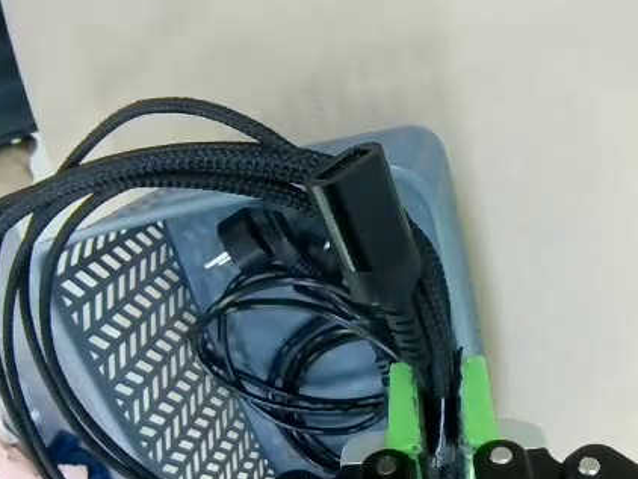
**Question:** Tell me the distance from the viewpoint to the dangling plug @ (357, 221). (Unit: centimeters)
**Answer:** 11.0

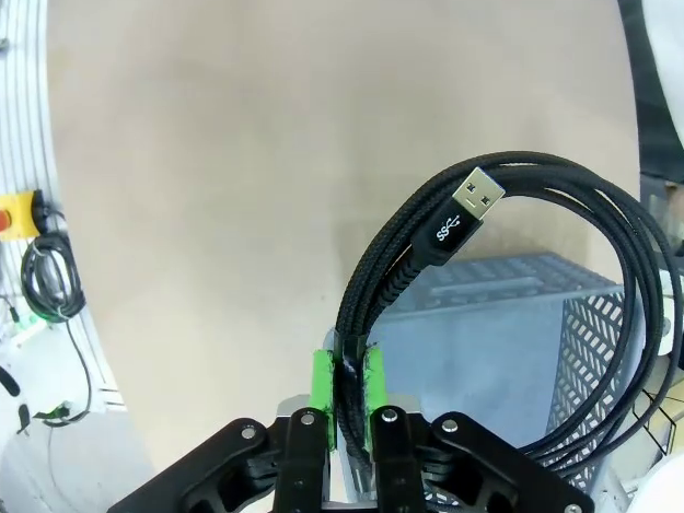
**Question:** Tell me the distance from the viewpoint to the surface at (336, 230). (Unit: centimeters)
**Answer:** 34.1

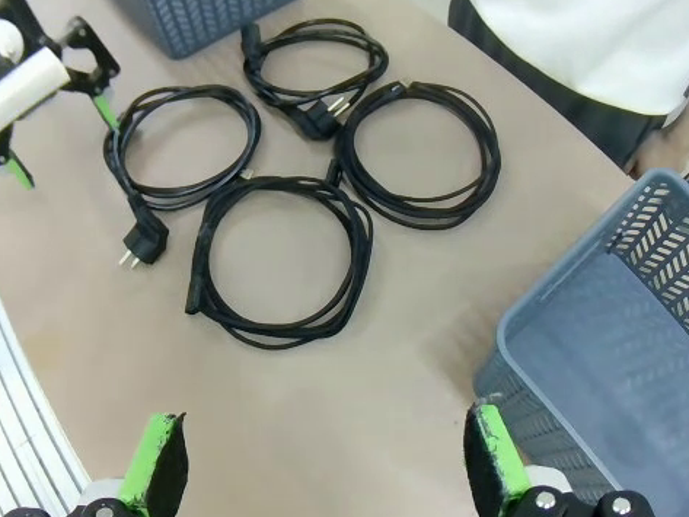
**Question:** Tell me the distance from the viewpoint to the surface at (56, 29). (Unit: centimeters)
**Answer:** 63.3

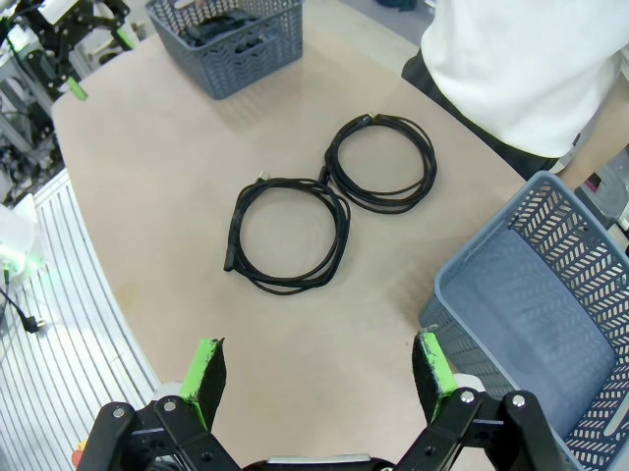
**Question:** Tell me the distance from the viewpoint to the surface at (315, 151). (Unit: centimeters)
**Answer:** 52.9

